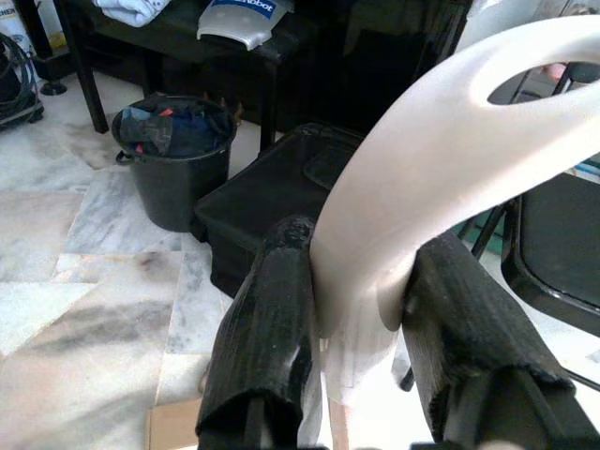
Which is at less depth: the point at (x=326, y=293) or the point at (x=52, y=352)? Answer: The closer one is the point at (x=326, y=293).
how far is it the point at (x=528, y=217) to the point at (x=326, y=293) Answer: roughly 699 millimetres
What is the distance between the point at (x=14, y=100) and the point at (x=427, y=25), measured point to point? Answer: 1248 millimetres
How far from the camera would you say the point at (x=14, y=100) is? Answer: Estimated at 1166 millimetres.
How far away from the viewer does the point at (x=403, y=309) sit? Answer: 77 millimetres, roughly.
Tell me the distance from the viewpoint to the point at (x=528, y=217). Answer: Close to 655 millimetres.
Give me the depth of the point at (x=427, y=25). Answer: Around 921 millimetres.
